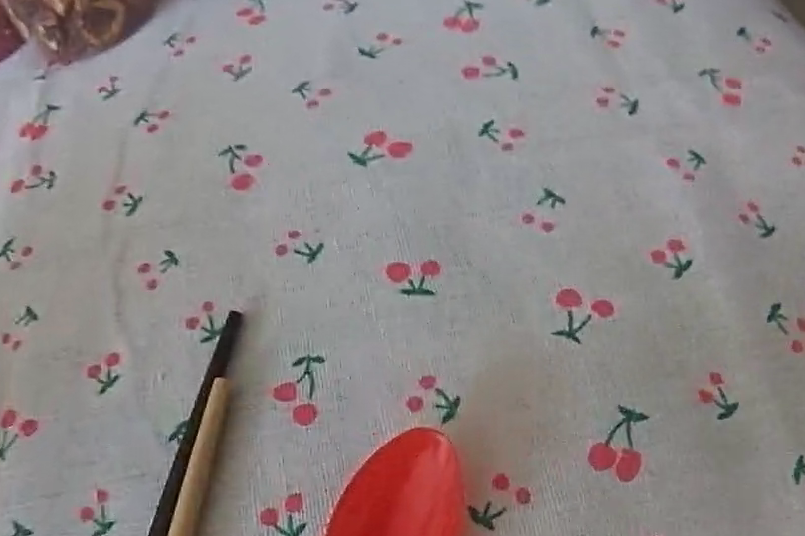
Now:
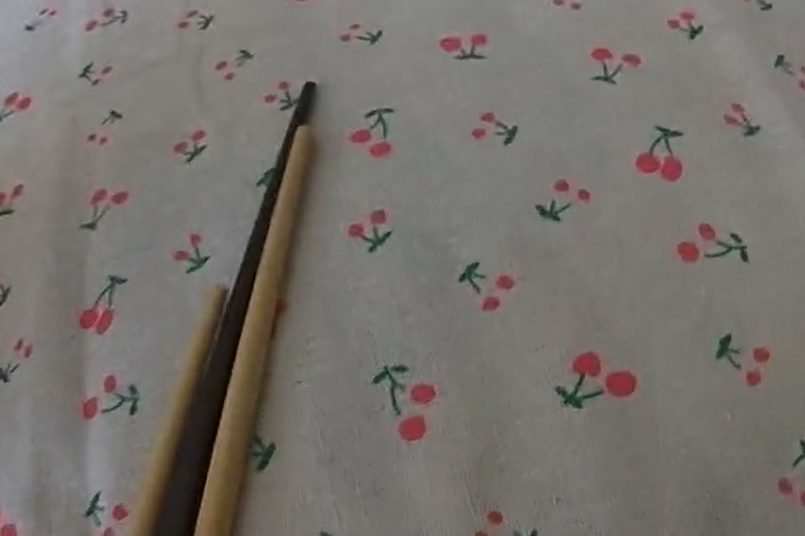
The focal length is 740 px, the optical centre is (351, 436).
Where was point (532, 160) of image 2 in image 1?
[472, 445]
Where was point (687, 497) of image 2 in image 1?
out of view
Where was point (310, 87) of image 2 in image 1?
[235, 318]
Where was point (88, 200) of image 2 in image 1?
out of view
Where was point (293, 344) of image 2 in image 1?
out of view
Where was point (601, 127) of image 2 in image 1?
[555, 405]
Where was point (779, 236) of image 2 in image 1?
out of view
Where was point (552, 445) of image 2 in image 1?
out of view
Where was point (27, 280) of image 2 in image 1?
out of view
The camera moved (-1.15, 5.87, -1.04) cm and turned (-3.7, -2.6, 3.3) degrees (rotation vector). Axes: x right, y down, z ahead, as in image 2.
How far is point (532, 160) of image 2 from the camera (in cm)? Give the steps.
Match in image 1: (472, 445)
Lens distortion: too large to triangulate
Depth by eye ≈ 17.1 cm
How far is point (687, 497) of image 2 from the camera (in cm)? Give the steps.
Match in image 1: out of view, so can't triangulate
Depth by eye ≈ 13.9 cm
